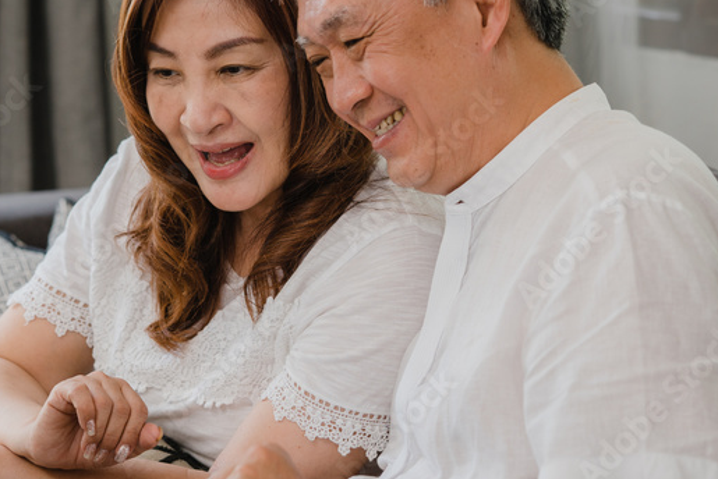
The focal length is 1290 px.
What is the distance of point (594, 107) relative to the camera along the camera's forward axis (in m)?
1.17

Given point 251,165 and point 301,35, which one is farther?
point 251,165

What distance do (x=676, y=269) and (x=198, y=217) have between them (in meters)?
0.74

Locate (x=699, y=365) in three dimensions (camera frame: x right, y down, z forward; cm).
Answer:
(25, 9, 97)

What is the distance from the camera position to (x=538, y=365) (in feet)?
3.37

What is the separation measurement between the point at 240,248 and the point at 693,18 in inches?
34.7

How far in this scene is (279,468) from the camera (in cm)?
107

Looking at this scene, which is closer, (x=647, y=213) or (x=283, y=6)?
(x=647, y=213)

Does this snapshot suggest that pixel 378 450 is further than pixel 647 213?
Yes

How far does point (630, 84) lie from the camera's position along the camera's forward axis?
212cm

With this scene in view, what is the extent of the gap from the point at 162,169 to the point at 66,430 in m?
0.39

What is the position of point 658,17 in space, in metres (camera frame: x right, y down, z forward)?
(0.48, -0.36, 2.11)

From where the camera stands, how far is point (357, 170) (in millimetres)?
1496

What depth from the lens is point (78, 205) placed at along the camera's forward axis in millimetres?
1741

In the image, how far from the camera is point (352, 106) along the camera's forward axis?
1.24 meters

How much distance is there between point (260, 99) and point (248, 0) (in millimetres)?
112

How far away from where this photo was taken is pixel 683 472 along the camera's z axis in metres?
0.94

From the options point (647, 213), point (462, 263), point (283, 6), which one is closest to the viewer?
point (647, 213)

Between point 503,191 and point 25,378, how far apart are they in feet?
2.50

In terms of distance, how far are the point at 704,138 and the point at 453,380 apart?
1.04m

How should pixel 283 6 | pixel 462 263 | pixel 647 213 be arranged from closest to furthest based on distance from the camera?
pixel 647 213
pixel 462 263
pixel 283 6

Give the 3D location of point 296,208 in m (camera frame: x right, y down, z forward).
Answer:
(-0.07, -0.04, 1.51)

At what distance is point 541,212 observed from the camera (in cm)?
111
